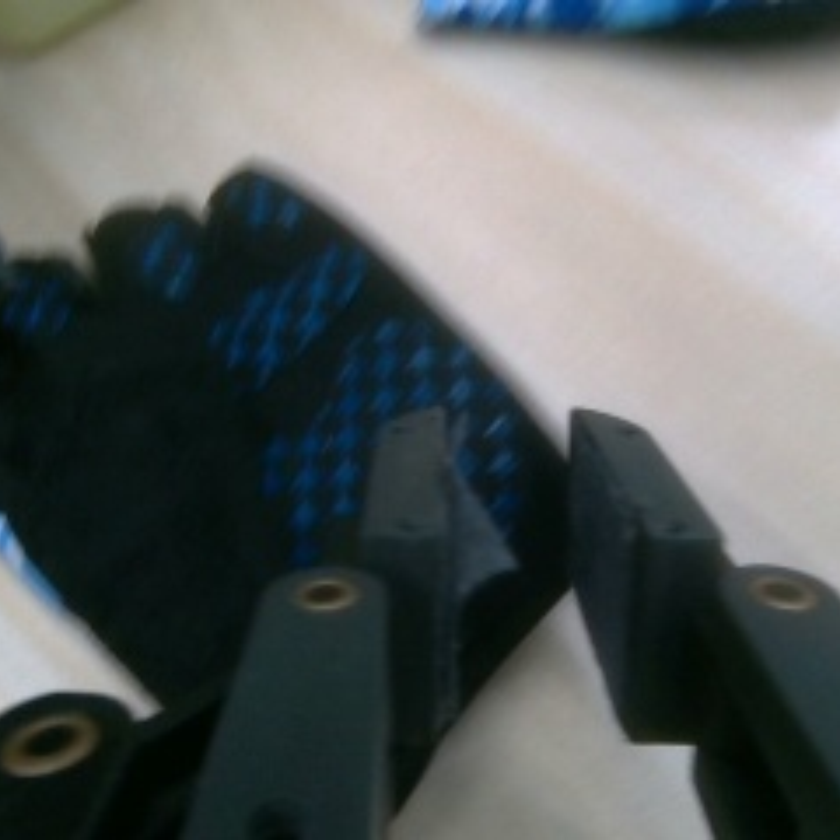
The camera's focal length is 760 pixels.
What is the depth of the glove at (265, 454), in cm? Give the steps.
Actual size ~ 8.2 cm
Opposite edges: (102, 639), (411, 290)
Size in pixels = sqrt((411 - 102)**2 + (639 - 290)**2) = 466 px
Distance = focal length * actual size / size in pixels = 760 * 8.2 / 466 = 13.4 cm
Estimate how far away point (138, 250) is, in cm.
15.5
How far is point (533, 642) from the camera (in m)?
0.119
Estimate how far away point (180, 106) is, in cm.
18.1
